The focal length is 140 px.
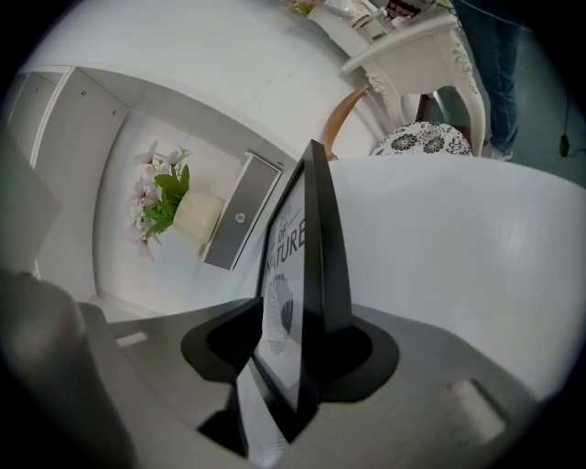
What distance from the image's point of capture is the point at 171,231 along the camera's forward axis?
1.123 feet

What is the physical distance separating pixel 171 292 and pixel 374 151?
100.7 cm

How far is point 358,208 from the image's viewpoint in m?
0.118

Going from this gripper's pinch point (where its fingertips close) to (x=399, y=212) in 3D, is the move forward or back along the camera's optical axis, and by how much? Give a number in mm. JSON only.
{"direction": "back", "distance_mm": 21}

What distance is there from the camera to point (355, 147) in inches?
19.92

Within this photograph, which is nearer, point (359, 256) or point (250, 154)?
point (359, 256)

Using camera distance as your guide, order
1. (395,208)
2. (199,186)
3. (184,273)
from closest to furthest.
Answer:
1. (395,208)
2. (199,186)
3. (184,273)

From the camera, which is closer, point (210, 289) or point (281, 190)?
point (281, 190)

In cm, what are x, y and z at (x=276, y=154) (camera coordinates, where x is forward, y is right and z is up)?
(20.5, -2.4, 12.4)

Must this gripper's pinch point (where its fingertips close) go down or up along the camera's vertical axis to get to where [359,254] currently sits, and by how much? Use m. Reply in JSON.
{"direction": "up", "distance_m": 0.035}

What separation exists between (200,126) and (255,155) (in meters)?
0.131

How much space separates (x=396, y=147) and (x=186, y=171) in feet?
2.201

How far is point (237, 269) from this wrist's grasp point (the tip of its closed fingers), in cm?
20.3

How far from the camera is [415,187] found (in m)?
0.080

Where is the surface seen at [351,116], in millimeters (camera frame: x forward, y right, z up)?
(453, 250, 478)

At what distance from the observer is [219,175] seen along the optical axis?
356 mm

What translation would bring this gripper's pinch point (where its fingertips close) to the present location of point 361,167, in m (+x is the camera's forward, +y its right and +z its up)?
(0.024, 0.081, 0.121)

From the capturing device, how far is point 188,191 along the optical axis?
21.8 centimetres

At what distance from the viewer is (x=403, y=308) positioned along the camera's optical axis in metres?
0.063

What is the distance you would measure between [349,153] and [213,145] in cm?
49.7

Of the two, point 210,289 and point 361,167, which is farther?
point 210,289

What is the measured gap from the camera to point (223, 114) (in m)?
0.137

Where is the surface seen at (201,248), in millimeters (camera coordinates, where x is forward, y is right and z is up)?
(271, -195, -38)

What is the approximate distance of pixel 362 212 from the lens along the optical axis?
0.114m

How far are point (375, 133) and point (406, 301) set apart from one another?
0.771 m

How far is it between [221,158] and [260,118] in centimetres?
17.4

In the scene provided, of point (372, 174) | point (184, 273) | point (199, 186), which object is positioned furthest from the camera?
point (184, 273)
